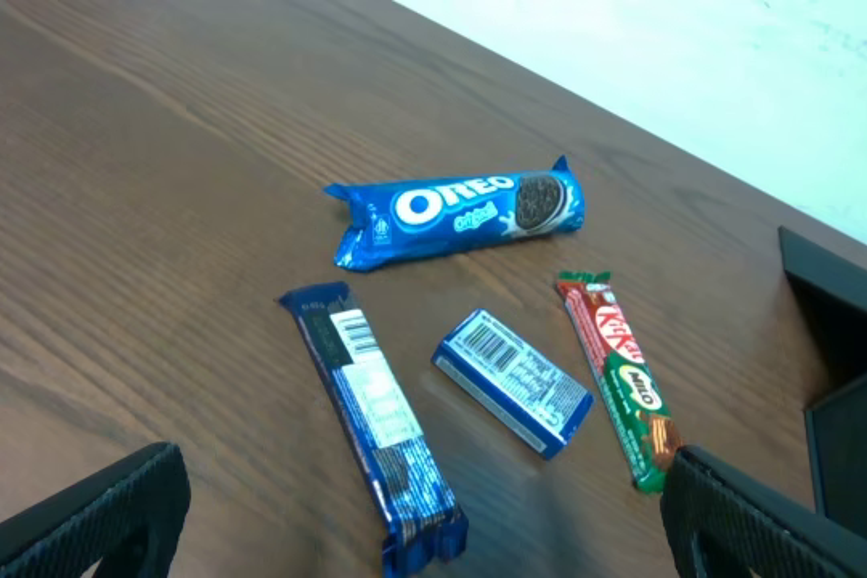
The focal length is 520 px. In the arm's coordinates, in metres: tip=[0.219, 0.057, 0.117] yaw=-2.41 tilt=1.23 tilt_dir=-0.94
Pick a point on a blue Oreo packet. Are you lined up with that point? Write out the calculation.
Blue Oreo packet: pixel (429, 217)
Going straight down, the gripper lands: below the image
Error right in the image ≈ 0.032 m
Error up in the image ≈ 0.194 m
Image right, in the arm's axes = (cos(yaw), sin(yaw)) = (cos(-2.41), sin(-2.41)) = (-0.744, -0.668)
Image up, in the arm's axes = (-sin(yaw), cos(yaw)) = (0.668, -0.744)
Move = error right × image right + error up × image up = 0.032 × (-0.744, -0.668) + 0.194 × (0.668, -0.744) = (0.106, -0.166) m
New position = tip + move = (0.219, 0.057) + (0.106, -0.166) = (0.325, -0.109) m
Distance to move = √(0.106² + (-0.166)²) = 0.197 m
Lined up (within 0.02 m)? 0.197 ≥ 0.02, so no
